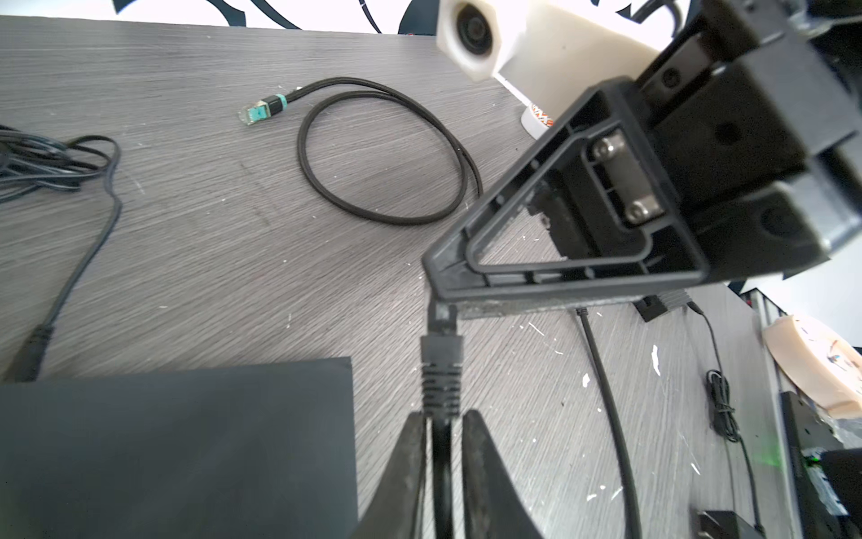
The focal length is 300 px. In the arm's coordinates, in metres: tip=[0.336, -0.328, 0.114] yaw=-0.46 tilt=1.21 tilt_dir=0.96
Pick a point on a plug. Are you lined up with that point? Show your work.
Plug: at (441, 355)
Spot straight below the gripper: (438, 431)
Gap right in the image ≈ -0.006 m
Gap up in the image ≈ 0.015 m
Image right, in the arm's axes = (cos(yaw), sin(yaw)) = (cos(-0.46), sin(-0.46)) = (0.896, -0.444)
Image up, in the arm's axes = (-sin(yaw), cos(yaw)) = (0.444, 0.896)
Move = gap right × image right + gap up × image up = -0.006 × (0.896, -0.444) + 0.015 × (0.444, 0.896) = (0.001, 0.016) m
New position = tip + move = (0.336, -0.328) + (0.001, 0.016) = (0.337, -0.312) m
Distance to move = √(0.001² + 0.016²) = 0.016 m
Lined up (within 0.02 m)? 0.016 < 0.02, so yes
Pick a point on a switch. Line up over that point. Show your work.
Switch: at (178, 448)
Spot straight below the gripper: (438, 431)
Gap right in the image ≈ -0.085 m
Gap up in the image ≈ 0.003 m
Image right, in the arm's axes = (cos(yaw), sin(yaw)) = (cos(-0.46), sin(-0.46)) = (0.896, -0.444)
Image up, in the arm's axes = (-sin(yaw), cos(yaw)) = (0.444, 0.896)
Move = gap right × image right + gap up × image up = -0.085 × (0.896, -0.444) + 0.003 × (0.444, 0.896) = (-0.075, 0.040) m
New position = tip + move = (0.336, -0.328) + (-0.075, 0.040) = (0.261, -0.288) m
Distance to move = √((-0.075)² + 0.040²) = 0.085 m
Lined up before the move (within 0.02 m)? 0.085 ≥ 0.02, so no
